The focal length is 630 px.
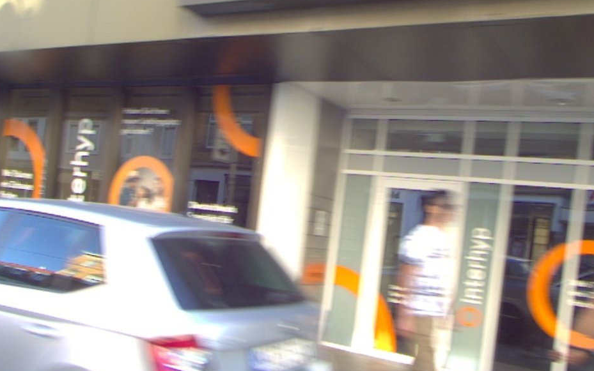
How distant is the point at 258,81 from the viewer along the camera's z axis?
7.33 meters

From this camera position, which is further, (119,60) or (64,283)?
(119,60)

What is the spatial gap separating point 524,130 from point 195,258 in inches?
216

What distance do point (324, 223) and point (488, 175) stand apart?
206 cm

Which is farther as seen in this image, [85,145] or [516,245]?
[516,245]

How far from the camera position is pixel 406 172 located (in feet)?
25.7

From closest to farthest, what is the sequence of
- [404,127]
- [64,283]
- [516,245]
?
1. [64,283]
2. [404,127]
3. [516,245]

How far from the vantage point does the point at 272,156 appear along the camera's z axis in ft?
23.4

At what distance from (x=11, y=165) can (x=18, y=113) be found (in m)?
0.80

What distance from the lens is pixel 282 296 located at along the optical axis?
330 centimetres

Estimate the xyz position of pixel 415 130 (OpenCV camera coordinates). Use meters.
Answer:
(1.51, -0.67, 8.16)

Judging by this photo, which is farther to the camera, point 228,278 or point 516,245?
point 516,245

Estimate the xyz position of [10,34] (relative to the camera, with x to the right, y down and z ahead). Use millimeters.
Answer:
(-3261, -1645, 7268)

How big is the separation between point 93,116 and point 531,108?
6.27 meters

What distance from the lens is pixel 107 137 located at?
8.41 meters

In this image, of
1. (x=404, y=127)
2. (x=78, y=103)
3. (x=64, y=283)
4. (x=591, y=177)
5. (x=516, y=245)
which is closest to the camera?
(x=64, y=283)

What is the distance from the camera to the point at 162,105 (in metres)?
8.92

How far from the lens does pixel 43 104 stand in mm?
10293

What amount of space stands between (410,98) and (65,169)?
521 cm

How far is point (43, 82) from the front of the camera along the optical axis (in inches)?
349

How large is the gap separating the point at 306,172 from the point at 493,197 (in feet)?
7.14

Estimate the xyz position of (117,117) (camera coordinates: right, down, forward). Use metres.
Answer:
(-2.39, -0.86, 8.46)

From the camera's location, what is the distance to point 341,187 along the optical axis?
8.26m
